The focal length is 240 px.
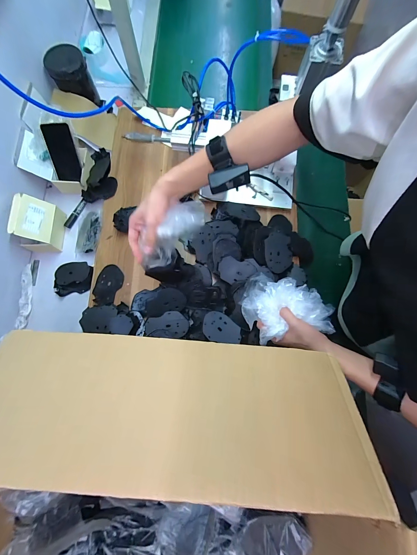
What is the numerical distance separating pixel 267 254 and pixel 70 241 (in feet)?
1.943

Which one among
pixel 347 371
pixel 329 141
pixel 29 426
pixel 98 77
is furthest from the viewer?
pixel 98 77

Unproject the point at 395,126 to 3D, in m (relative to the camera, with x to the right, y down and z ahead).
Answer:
(0.212, -0.172, 0.271)

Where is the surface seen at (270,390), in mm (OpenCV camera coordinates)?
(84, 155, 328)

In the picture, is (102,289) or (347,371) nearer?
(347,371)

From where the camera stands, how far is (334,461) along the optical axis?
10.49 inches

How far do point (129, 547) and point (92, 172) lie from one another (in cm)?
91.5

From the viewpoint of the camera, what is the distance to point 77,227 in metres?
0.736

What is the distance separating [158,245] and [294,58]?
32.51 inches

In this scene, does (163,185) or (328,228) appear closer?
(163,185)

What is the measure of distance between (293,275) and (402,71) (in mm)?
481

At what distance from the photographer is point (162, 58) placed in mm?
1011

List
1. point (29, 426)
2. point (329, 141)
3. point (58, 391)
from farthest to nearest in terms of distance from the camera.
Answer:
point (329, 141)
point (58, 391)
point (29, 426)

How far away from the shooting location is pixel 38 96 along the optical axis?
2.287 ft

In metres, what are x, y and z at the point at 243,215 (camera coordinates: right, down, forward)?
(0.099, -0.179, 0.687)

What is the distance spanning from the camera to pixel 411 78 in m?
0.228

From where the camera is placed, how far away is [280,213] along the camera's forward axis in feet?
2.381

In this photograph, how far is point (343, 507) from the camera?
0.232 meters

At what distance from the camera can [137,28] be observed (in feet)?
3.282

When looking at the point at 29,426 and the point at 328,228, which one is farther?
the point at 328,228

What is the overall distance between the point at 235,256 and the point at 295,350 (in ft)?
1.154

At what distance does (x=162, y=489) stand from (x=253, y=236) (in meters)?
0.563

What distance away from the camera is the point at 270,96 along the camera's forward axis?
847 millimetres
